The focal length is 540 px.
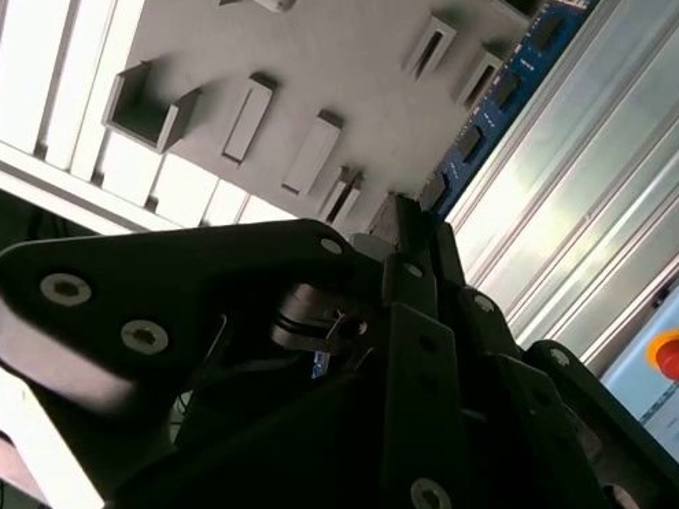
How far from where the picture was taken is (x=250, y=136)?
35.4 centimetres

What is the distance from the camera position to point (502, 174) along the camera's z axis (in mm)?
368

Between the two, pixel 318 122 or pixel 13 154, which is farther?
pixel 13 154

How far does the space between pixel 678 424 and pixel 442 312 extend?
15.99 inches

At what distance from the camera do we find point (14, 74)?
0.37 metres

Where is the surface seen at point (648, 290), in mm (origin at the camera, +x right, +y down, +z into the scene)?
(236, 27, 398)

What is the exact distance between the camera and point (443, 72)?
0.33 m

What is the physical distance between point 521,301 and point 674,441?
183 millimetres

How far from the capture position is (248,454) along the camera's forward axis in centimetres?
6.7

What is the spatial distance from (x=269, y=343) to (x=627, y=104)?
32.5 cm

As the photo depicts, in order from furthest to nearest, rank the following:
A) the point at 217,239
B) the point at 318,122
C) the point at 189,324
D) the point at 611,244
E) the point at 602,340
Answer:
the point at 602,340 → the point at 611,244 → the point at 318,122 → the point at 217,239 → the point at 189,324

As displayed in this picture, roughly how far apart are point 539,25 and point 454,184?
0.05m

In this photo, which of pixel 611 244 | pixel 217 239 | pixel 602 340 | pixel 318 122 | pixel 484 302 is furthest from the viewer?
pixel 602 340

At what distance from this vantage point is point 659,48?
32.2 centimetres

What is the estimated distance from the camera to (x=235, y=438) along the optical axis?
69 mm

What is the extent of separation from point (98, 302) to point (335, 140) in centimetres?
28.6

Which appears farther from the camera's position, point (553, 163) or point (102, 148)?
point (102, 148)

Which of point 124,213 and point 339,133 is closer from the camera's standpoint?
point 339,133

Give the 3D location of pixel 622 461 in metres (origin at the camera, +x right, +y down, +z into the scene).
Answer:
(0.054, 0.039, 0.098)

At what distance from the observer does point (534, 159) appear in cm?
36.1

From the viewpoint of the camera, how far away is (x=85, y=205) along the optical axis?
1.341ft

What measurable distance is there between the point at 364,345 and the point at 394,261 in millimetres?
27

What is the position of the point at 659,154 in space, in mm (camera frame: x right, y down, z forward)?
(215, -68, 352)
